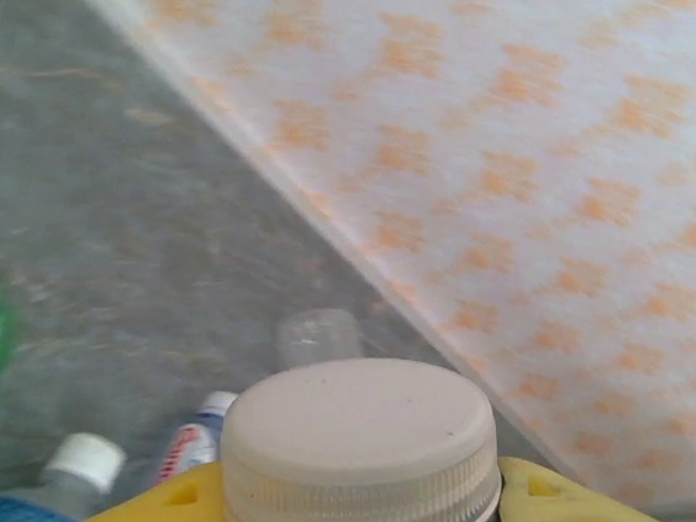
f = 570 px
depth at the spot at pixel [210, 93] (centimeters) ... 52
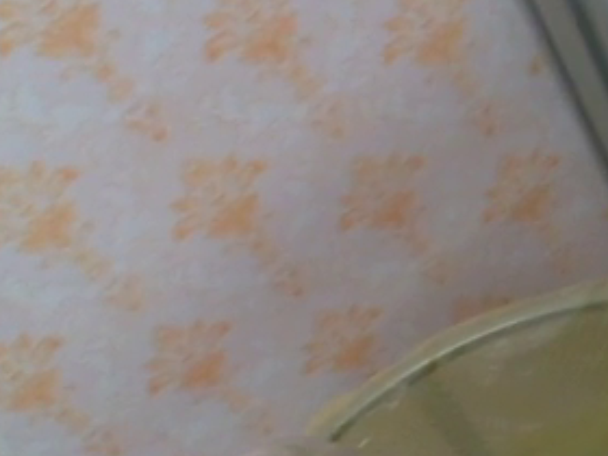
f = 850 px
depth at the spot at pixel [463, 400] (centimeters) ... 29
